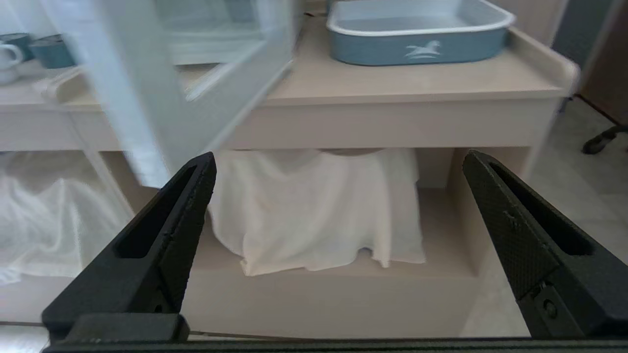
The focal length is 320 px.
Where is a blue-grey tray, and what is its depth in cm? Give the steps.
Location: (417, 36)
Edges: (328, 33), (507, 33)
Span in the image = 507 - 328 = 179 px
Actual span ≈ 32.3 cm
Depth = focal length * actual span / span in the image = 320 * 32.3 / 179 = 57.7 cm
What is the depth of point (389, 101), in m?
0.505
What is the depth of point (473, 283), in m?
0.800
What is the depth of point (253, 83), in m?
0.464
